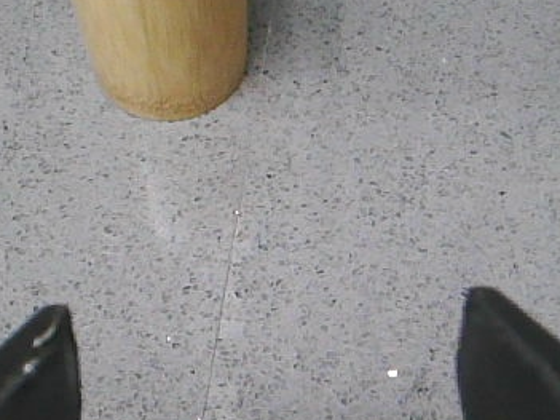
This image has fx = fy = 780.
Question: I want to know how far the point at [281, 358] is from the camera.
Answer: 32.5 centimetres

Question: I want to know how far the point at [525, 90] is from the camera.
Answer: 39.6 centimetres

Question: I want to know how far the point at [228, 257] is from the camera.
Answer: 34.6 centimetres

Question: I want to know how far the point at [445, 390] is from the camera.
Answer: 32.1 centimetres

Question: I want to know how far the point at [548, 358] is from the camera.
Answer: 9.4 centimetres

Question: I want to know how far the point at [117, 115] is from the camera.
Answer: 38.1 centimetres

